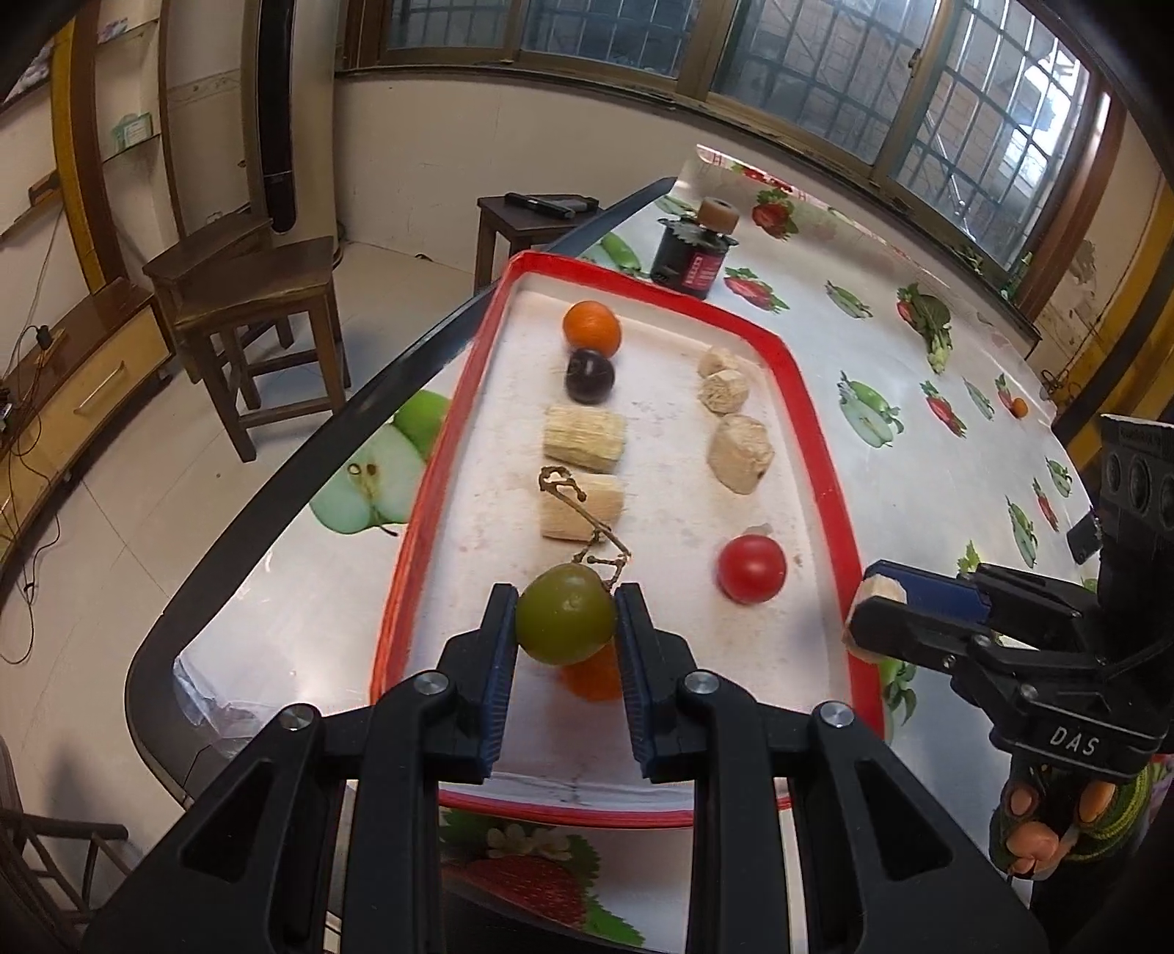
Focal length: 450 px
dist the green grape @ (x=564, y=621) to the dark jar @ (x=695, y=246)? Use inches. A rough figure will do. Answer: 13
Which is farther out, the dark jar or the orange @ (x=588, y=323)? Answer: dark jar
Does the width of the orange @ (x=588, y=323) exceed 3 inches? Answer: nope
